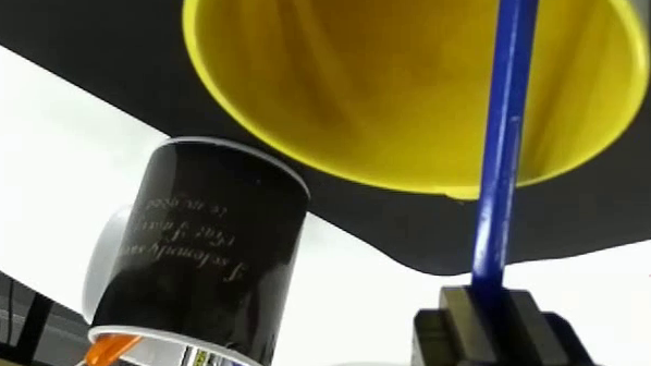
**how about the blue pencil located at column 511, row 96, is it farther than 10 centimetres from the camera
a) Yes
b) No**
a) Yes

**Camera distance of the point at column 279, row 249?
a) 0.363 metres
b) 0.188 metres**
a) 0.363 metres

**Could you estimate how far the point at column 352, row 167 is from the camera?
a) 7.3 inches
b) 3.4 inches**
a) 7.3 inches

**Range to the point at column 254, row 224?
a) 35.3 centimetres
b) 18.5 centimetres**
a) 35.3 centimetres

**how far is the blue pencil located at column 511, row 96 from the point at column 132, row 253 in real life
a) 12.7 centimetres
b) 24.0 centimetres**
b) 24.0 centimetres

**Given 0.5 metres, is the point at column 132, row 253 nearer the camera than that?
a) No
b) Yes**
b) Yes

